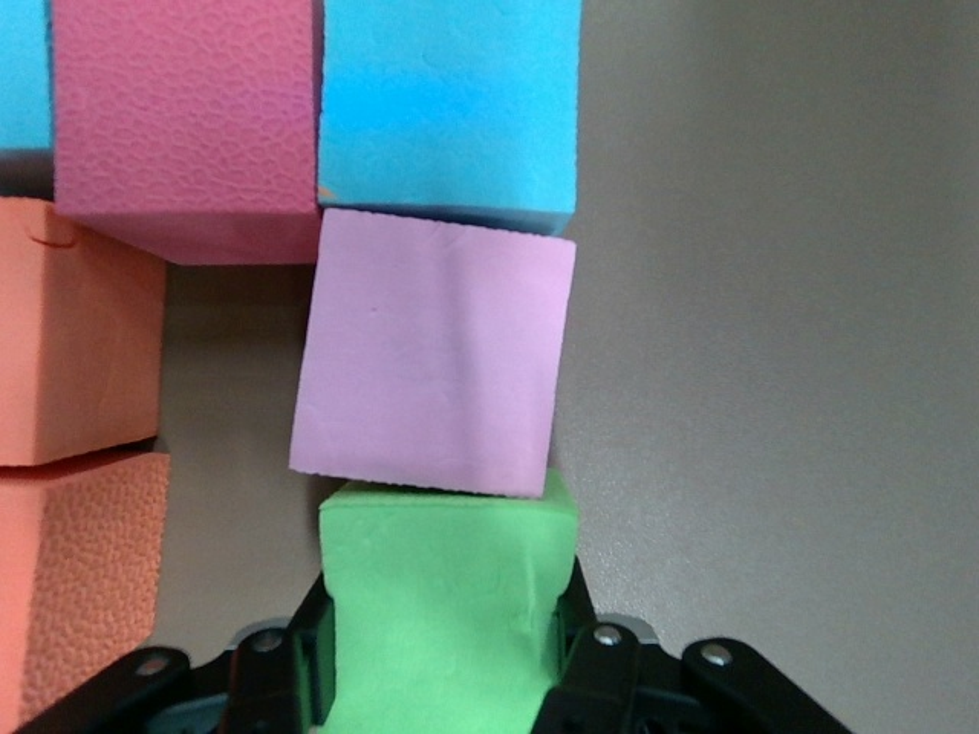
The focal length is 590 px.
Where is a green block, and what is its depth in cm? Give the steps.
Pixel: (447, 584)
Endpoints: (335, 605), (555, 602)
Size in the image = √((555 − 335)² + (605 − 602)²) = 220 px
Physical size ≈ 5.0 cm
Distance = focal length × physical size ÷ size in the image = 590 × 5.0 ÷ 220 = 13.4 cm
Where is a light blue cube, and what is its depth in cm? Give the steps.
Pixel: (450, 118)
Endpoints: (323, 110), (575, 117)
Size in the image = √((575 − 323)² + (117 − 110)²) = 252 px
Physical size ≈ 5.9 cm
Distance = focal length × physical size ÷ size in the image = 590 × 5.9 ÷ 252 = 13.8 cm
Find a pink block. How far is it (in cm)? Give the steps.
Pixel: (430, 378)
Endpoints: (414, 485), (449, 224)
Size in the image = √((449 − 414)² + (485 − 224)²) = 263 px
Physical size ≈ 6.0 cm
Distance = focal length × physical size ÷ size in the image = 590 × 6.0 ÷ 263 = 13.5 cm
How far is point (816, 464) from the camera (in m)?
0.200
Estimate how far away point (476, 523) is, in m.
0.130
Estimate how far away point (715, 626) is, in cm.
19.8
